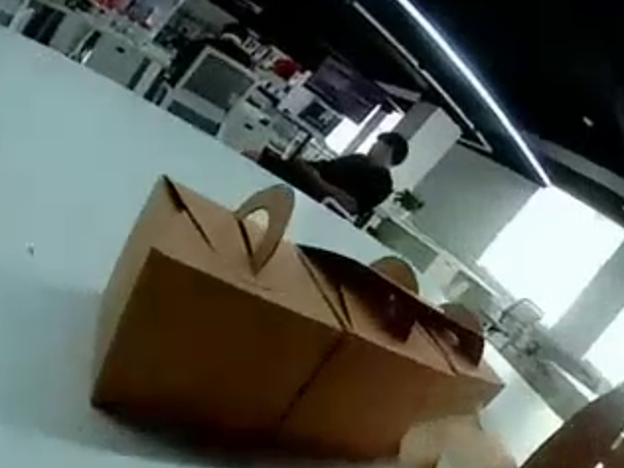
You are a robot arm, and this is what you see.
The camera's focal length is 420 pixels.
Q1. camera to the spot at (496, 330) distance pls
Options: 6.33 m | 9.26 m | 4.32 m | 2.96 m
A1. 4.32 m

Q2. Give me the direct distance from the spot at (245, 8) to the spot at (478, 247).
Options: 9.27 m | 4.71 m
A2. 4.71 m

Q3. Which has the larger distance to the camera, the spot at (565, 322) or the spot at (289, 425)?
Options: the spot at (565, 322) | the spot at (289, 425)
A3. the spot at (565, 322)

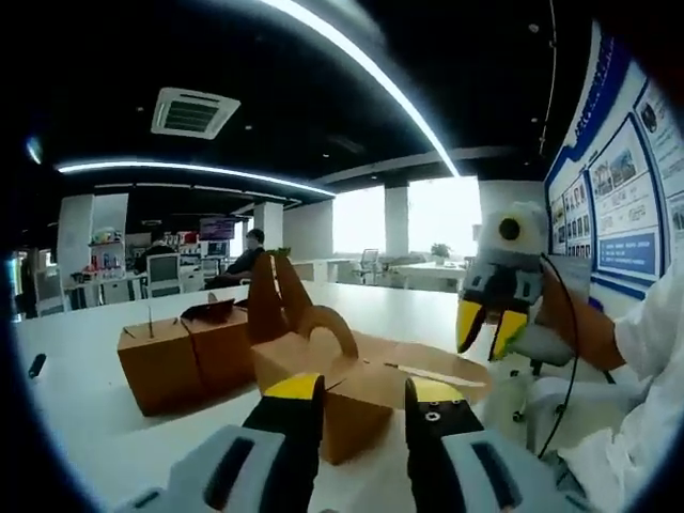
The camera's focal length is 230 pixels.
Q4. camera to the brown paper box at (358, 412) distance pls
Options: 0.21 m | 0.14 m | 0.32 m
A4. 0.14 m

Q5. Give me the direct distance from the brown paper box at (358, 412) to the spot at (328, 182).
Options: 2.62 m | 1.33 m | 10.25 m | 5.18 m
A5. 5.18 m

Q6. Which has the larger distance to the camera, the spot at (331, 367) or the spot at (457, 186)?
Options: the spot at (457, 186) | the spot at (331, 367)
A6. the spot at (457, 186)

